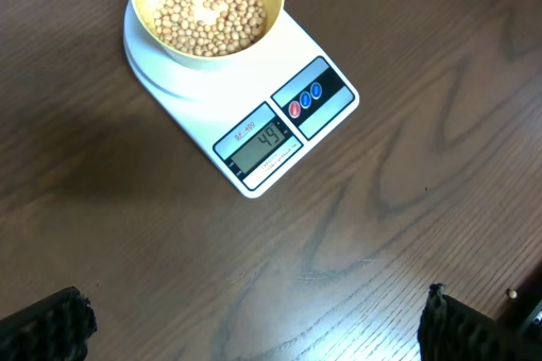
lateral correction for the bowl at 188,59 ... left
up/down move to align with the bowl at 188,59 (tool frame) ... 46 millimeters up
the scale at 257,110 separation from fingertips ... 251 millimeters
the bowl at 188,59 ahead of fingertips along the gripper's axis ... 215 millimeters
